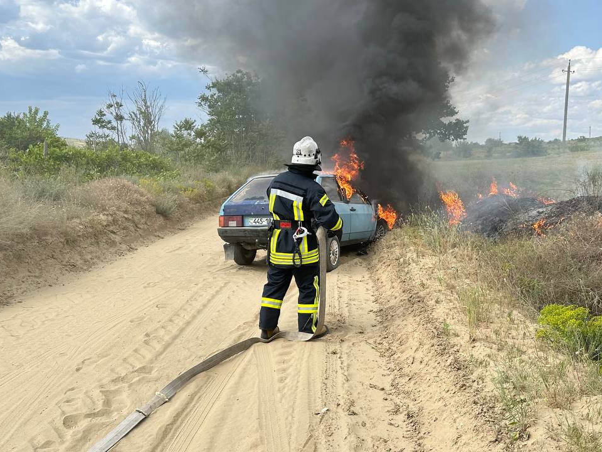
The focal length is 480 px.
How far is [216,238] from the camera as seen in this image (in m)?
11.6

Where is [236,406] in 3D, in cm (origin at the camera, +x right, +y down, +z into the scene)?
(-50, 139, 370)

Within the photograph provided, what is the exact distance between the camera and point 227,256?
8.17 m

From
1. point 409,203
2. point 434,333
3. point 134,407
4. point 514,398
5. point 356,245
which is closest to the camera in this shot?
point 514,398

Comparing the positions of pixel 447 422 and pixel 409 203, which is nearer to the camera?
pixel 447 422

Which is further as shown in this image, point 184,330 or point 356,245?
point 356,245

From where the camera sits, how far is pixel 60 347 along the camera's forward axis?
4.87 meters

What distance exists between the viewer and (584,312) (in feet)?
12.9

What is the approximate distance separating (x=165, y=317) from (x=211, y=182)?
1441 cm

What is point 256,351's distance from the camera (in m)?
4.75

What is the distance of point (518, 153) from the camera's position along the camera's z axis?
34392 mm

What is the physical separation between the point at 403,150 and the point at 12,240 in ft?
31.8

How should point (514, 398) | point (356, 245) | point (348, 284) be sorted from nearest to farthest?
1. point (514, 398)
2. point (348, 284)
3. point (356, 245)

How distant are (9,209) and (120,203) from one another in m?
3.90

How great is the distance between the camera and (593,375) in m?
3.19

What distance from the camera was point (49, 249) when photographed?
835 cm

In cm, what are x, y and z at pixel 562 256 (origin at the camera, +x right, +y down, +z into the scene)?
(329, 38, 583)

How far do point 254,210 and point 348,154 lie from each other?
17.7ft

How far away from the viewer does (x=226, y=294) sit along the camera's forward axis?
6794mm

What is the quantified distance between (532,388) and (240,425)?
6.70 ft

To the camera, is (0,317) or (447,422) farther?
(0,317)

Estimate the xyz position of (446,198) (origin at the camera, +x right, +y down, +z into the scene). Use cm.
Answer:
(367, -70, 1183)

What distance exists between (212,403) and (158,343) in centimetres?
146
